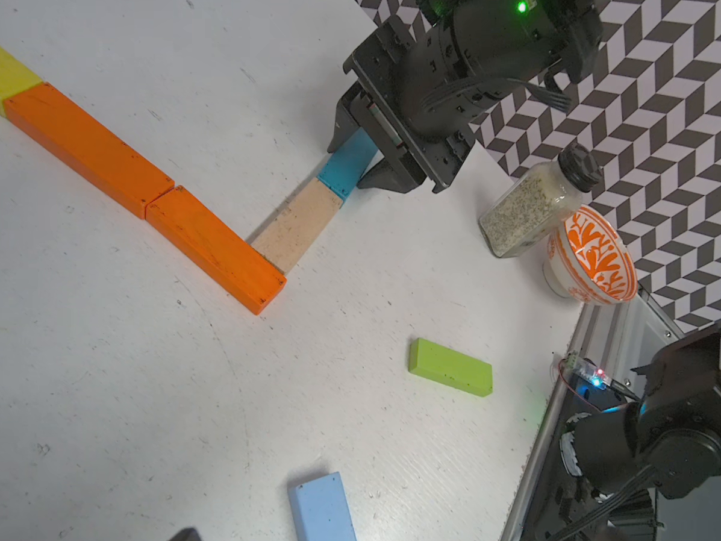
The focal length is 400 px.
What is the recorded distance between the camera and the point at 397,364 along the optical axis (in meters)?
0.30

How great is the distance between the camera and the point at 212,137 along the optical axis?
32.2 centimetres

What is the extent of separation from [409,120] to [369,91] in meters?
0.03

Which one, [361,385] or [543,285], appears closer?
[361,385]

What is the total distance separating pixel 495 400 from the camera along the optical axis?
334 mm

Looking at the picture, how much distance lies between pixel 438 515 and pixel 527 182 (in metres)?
0.28

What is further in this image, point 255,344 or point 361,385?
point 361,385

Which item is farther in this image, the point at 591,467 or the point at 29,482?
the point at 591,467

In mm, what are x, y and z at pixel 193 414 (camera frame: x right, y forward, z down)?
(-93, 225, 77)

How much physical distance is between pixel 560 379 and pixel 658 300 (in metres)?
0.29

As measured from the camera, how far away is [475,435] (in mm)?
308

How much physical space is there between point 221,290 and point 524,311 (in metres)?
0.29

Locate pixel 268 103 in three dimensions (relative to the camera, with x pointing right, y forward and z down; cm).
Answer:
(-7.9, 36.8, -13.4)

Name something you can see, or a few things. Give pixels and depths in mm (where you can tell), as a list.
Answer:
- glass spice bottle (537, 203)
- orange-patterned bowl (594, 255): 458 mm

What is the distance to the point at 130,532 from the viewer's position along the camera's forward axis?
0.19 meters

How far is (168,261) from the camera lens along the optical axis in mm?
259

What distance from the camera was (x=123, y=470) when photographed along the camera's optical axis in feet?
0.65

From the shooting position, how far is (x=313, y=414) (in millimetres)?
256
